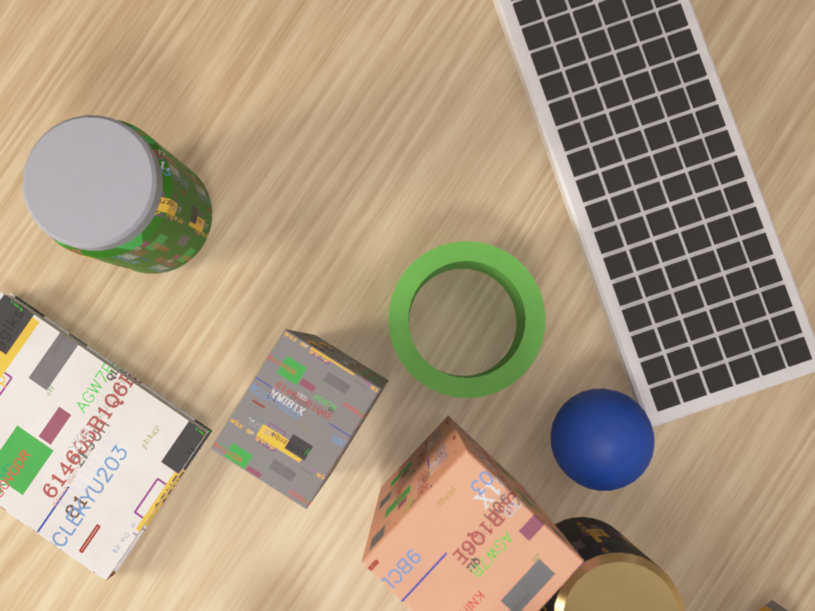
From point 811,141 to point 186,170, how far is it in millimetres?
437

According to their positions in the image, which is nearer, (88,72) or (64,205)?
(64,205)

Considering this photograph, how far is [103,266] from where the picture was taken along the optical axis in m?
0.577

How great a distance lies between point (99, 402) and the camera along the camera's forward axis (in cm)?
55.4

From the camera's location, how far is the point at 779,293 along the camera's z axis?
0.554 metres

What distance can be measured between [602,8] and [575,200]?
137mm

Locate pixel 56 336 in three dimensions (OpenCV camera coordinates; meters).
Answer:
(-0.242, 0.022, 0.557)

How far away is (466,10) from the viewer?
586 mm

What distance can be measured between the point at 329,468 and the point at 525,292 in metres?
0.177

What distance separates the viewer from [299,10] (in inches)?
23.11

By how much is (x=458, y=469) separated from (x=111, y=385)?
0.298 meters

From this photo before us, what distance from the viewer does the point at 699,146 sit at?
56.1 centimetres

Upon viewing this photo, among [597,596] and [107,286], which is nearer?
[597,596]

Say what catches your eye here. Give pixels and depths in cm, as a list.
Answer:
- box [464,533]: 36.0 cm

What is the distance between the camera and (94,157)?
45.9cm

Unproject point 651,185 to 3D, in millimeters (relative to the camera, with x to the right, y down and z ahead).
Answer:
(169, -83, 560)

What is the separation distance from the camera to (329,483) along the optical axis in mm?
566

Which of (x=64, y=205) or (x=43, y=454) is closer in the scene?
(x=64, y=205)
